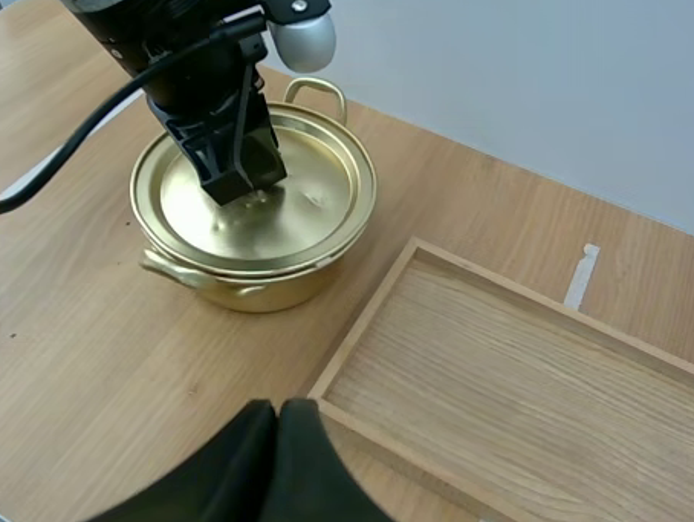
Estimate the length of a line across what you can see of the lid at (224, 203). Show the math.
True size ≈ 16.4 cm
Edge pixels: (142, 227), (370, 163)
Size in the image = √((370 − 142)² + (227 − 163)²) = 237 px
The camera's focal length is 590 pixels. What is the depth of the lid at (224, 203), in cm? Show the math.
Depth = focal length × true size / size in the image = 590 × 16.4 / 237 = 40.8 cm
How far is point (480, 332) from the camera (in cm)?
42.5
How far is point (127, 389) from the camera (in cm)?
39.3
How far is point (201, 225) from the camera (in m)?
0.39
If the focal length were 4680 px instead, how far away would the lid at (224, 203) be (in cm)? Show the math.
Depth = focal length × true size / size in the image = 4680 × 16.4 / 237 = 323.8 cm
